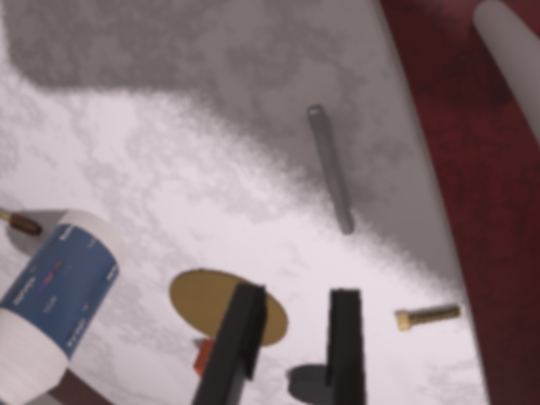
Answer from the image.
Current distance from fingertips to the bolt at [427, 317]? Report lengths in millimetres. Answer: about 168 millimetres
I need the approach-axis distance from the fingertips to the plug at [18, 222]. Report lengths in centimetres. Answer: about 13.9 centimetres
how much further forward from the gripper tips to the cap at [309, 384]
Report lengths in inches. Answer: about 5.7 inches
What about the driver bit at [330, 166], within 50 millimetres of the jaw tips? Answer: no
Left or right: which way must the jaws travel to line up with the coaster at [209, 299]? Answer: left
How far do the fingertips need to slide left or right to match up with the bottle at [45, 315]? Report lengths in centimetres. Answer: 15.7 centimetres left
